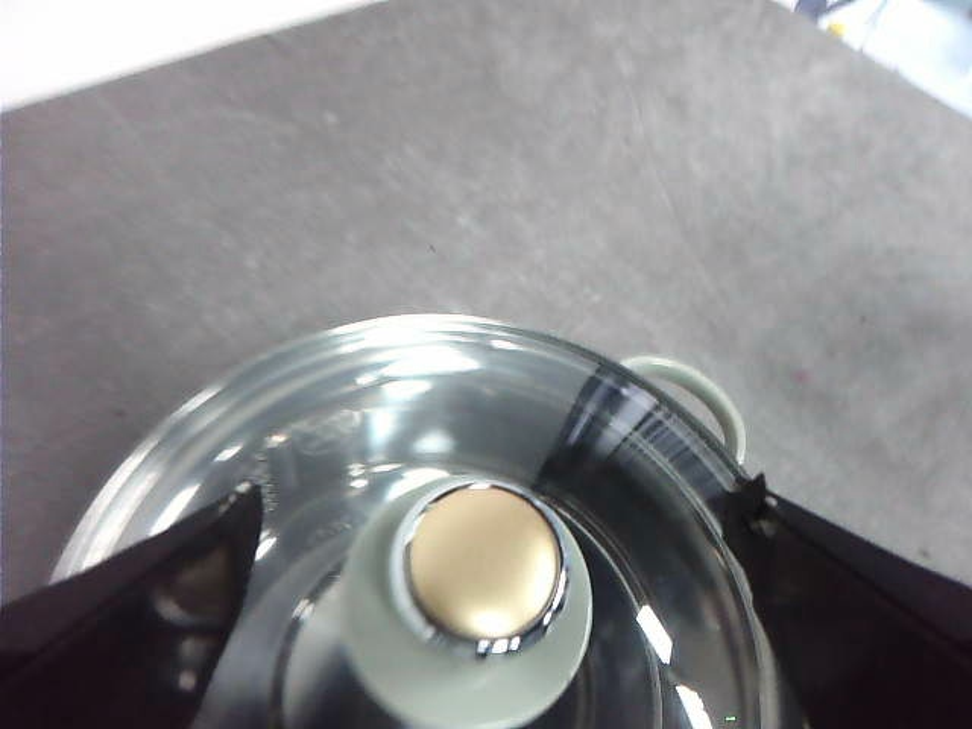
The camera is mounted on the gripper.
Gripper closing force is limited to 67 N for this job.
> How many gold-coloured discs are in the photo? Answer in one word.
One
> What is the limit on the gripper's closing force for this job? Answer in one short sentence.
The closing force is limited to 67 N.
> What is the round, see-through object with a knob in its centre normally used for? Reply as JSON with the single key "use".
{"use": "covering a pot or pan"}
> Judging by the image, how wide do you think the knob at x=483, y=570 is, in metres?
I'd say 0.042 metres.
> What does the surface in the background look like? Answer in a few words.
A plain, mottled grey surface
